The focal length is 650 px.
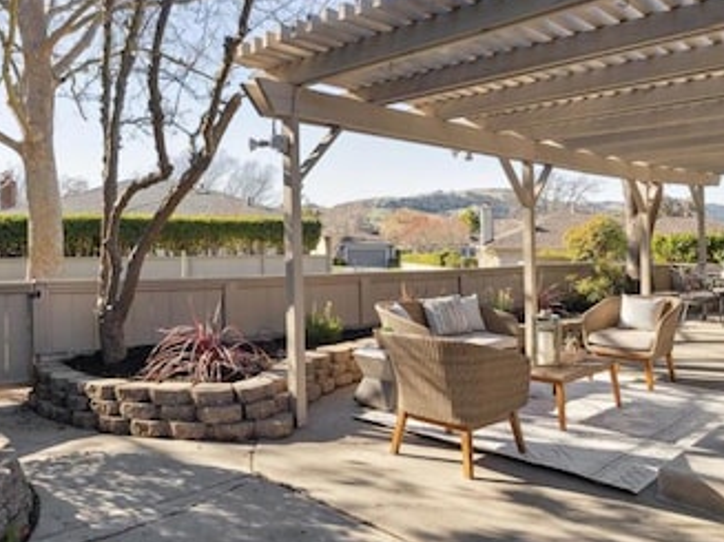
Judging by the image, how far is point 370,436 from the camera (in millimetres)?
4810

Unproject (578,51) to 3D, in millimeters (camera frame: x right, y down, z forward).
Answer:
(1411, -1454, 4440)

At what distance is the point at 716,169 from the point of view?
11.1 m

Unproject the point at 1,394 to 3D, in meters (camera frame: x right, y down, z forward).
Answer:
(-3.27, 1.12, 5.67)

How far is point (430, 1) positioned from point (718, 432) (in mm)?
3190

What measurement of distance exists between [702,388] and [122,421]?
5.08 m

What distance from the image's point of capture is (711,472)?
3.60 m

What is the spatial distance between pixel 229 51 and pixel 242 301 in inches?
109

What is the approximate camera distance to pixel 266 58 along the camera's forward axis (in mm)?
4725

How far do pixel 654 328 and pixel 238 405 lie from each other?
4.24m

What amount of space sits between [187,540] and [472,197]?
191 ft

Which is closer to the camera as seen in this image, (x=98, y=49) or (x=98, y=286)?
(x=98, y=286)

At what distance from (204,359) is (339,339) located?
7.62 feet

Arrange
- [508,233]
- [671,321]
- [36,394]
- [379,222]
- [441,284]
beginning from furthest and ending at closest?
[379,222] → [508,233] → [441,284] → [671,321] → [36,394]

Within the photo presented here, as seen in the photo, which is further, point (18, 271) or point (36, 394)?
point (18, 271)

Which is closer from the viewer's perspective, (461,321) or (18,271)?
(461,321)

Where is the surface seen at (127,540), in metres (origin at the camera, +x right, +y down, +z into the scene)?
(-1.11, 1.26, 3.01)

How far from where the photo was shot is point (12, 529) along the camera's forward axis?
2855 mm

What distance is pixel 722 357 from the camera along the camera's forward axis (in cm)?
792

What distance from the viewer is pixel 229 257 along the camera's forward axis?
54.4 ft

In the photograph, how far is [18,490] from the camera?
10.1 feet

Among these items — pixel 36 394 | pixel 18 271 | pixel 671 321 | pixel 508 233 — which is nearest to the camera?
pixel 36 394

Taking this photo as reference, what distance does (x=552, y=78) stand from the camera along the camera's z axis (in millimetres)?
5584
